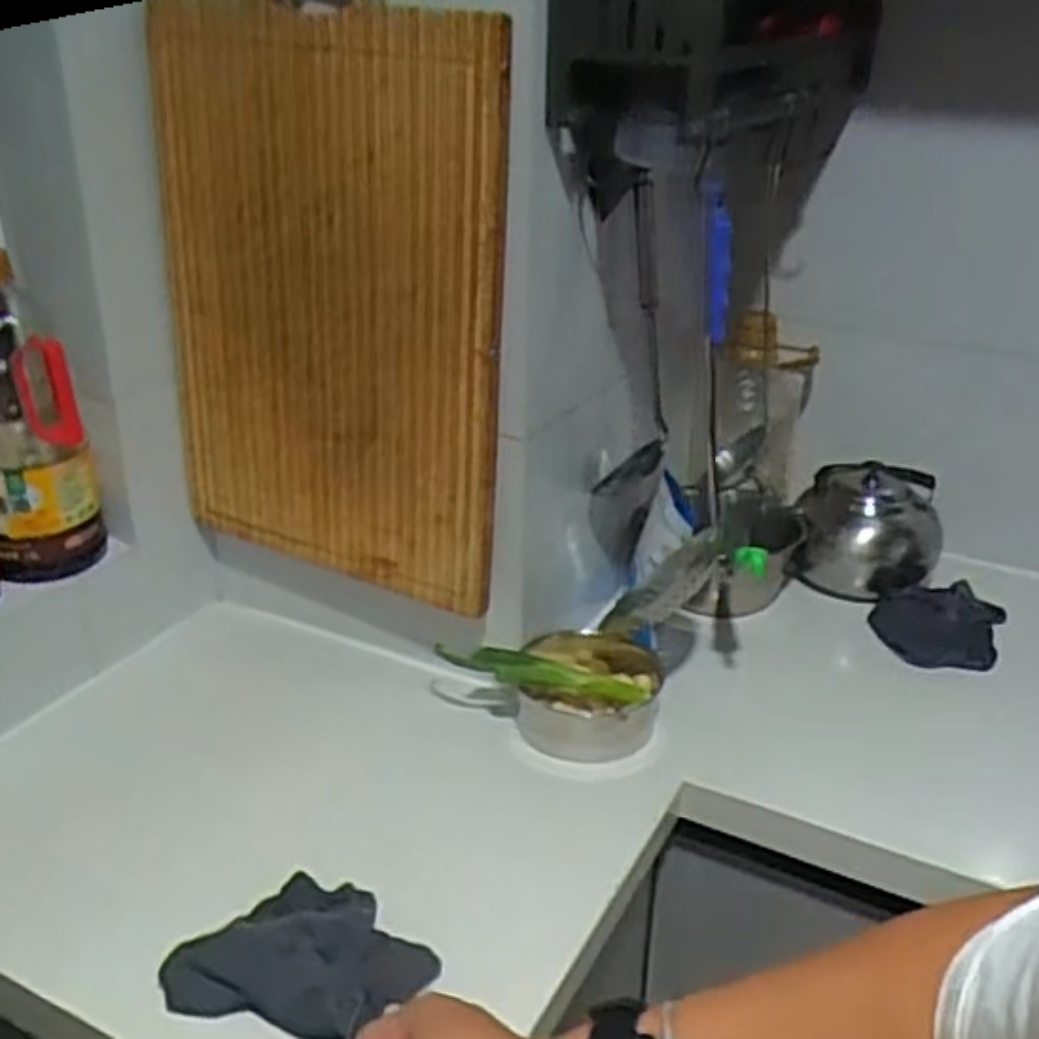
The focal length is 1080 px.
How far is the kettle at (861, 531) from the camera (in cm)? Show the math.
Opposite edges: (800, 545), (943, 545)
Actual size ≈ 16.9 cm
Size in the image = 943 − 800 = 143 px
Distance = focal length × actual size ÷ size in the image = 1080 × 16.9 ÷ 143 = 127.6 cm
